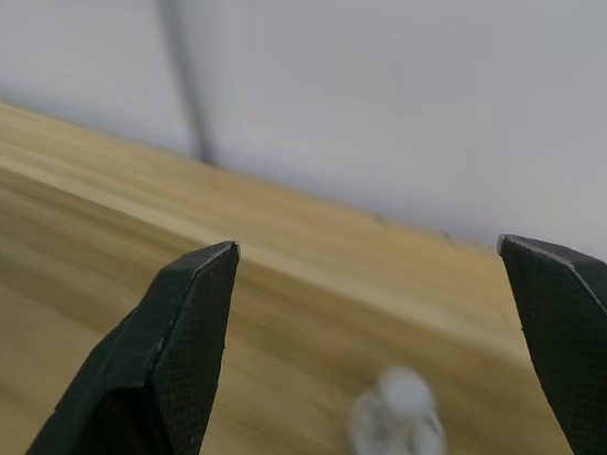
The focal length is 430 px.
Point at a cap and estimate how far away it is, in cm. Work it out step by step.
Location: (395, 428)
Edge pixels: (348, 418), (439, 418)
Span in the image = 439 - 348 = 91 px
Actual span: about 2.4 cm
Distance from the camera = focal length * actual span / span in the image = 430 * 2.4 / 91 = 11.3 cm
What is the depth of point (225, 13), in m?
0.204
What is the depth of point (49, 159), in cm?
21.4
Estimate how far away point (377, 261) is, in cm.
16.9
